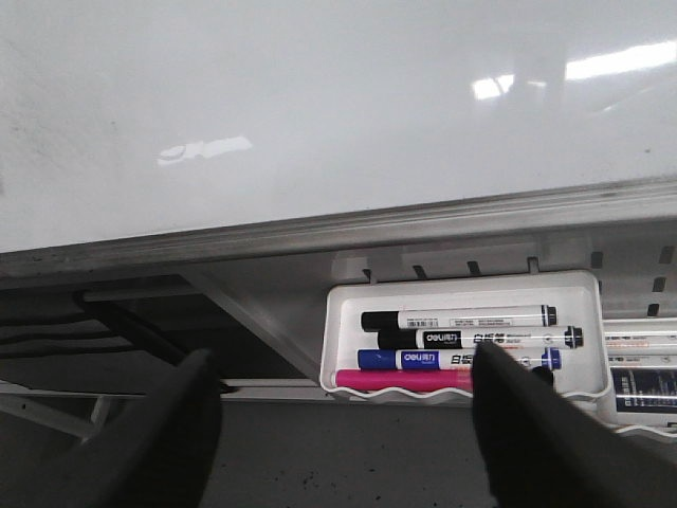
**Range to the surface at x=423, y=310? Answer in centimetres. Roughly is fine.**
40 cm.

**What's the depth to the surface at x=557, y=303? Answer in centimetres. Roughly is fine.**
37 cm.

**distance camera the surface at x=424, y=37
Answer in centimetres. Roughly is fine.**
23 cm.

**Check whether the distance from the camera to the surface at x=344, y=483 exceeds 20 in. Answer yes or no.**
Yes.

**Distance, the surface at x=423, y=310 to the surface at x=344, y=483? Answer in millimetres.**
789 mm.

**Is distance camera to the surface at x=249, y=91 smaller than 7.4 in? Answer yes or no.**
No.

